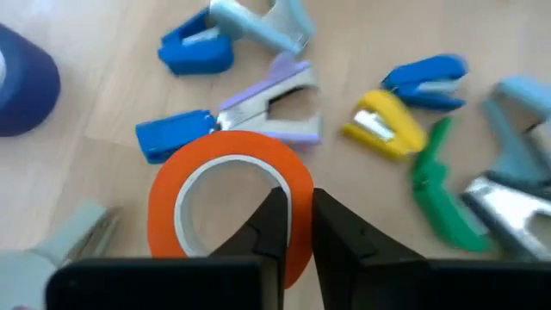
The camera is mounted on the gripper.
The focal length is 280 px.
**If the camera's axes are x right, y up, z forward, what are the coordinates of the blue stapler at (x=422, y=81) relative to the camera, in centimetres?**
7.6, 3.8, 14.2

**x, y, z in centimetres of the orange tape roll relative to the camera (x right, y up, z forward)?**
-1.8, 0.3, 10.3

